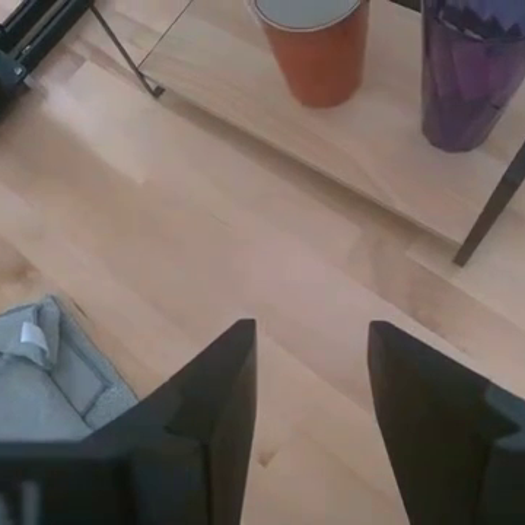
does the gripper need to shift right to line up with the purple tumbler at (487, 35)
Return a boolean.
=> true
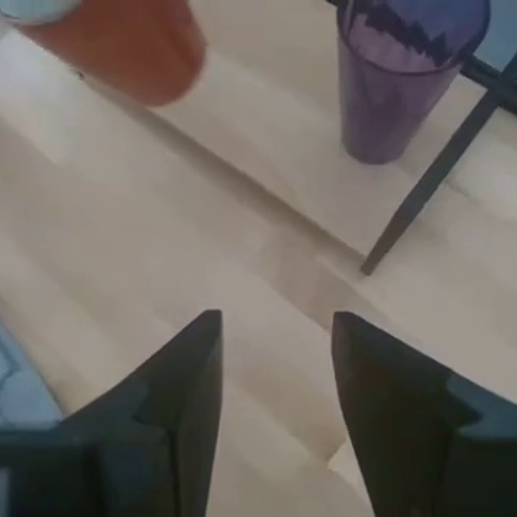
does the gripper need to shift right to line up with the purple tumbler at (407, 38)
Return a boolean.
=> true
